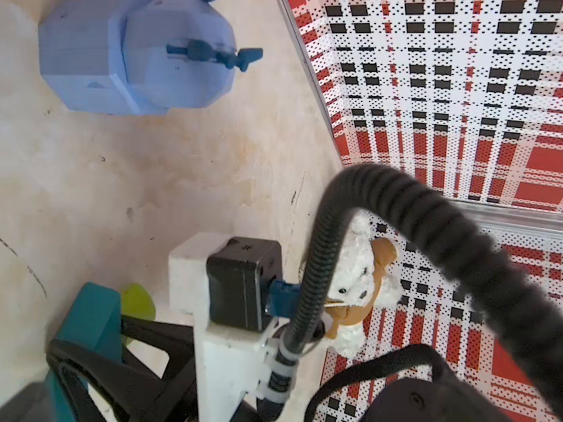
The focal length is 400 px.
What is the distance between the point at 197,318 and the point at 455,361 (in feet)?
2.583

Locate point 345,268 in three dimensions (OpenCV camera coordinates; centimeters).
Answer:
(9.2, 7.8, 61.7)

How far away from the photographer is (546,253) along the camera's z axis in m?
0.849

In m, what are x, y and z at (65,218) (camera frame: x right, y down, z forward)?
(-0.129, 0.004, 0.226)

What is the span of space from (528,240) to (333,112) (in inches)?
19.01

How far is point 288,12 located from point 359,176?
1.508ft

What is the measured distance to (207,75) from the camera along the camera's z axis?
0.177 meters

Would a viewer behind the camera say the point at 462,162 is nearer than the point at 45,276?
No

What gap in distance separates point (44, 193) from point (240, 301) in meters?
0.130

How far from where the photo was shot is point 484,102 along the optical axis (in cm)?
60.7

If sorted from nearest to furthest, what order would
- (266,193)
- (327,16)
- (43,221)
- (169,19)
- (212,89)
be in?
1. (169,19)
2. (212,89)
3. (43,221)
4. (266,193)
5. (327,16)

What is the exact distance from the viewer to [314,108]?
1.967 feet

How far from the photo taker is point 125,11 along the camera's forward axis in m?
0.175

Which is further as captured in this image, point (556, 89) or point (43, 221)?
point (556, 89)

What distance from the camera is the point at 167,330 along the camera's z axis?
242 mm

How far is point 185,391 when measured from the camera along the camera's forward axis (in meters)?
0.203

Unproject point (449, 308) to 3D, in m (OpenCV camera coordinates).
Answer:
(0.336, 0.182, 0.866)

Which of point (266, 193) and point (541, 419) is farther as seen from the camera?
point (541, 419)

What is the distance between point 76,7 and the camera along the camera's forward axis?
0.620 ft

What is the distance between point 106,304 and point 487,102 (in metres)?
0.585

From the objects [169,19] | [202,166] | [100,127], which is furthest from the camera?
[202,166]

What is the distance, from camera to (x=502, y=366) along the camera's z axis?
0.808m

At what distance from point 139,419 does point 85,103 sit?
15.3 centimetres
